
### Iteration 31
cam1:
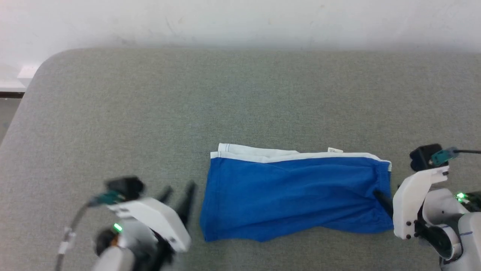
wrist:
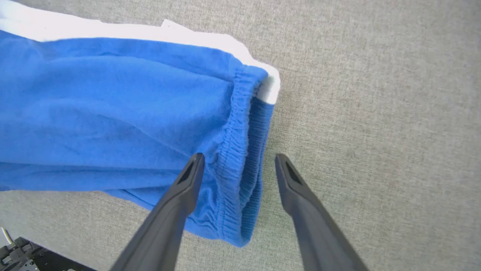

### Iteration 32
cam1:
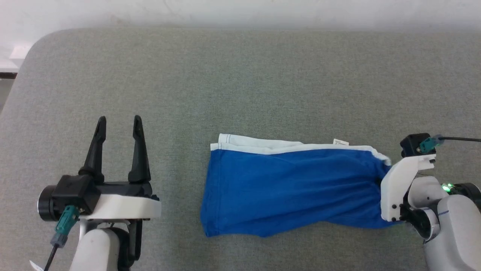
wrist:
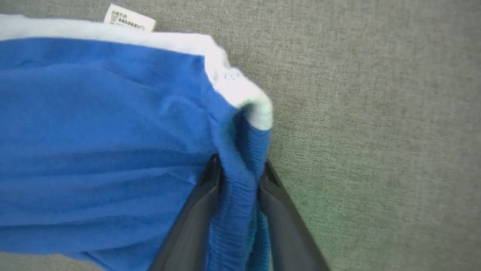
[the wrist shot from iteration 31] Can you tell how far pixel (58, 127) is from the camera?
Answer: 13.8 cm.

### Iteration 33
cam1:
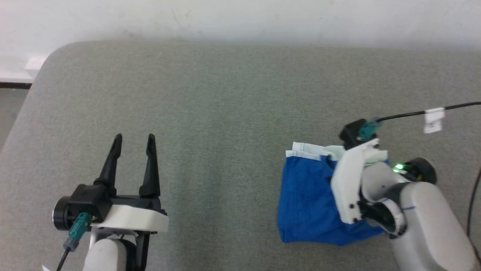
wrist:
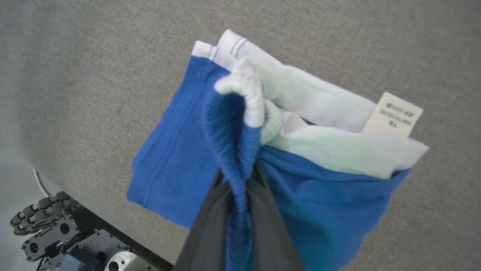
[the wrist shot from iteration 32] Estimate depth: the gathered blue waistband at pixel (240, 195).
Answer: 8.0 cm.
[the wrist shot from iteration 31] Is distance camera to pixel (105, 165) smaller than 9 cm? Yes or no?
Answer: No.
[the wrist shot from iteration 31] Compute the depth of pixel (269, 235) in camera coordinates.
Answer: 14.5 cm.
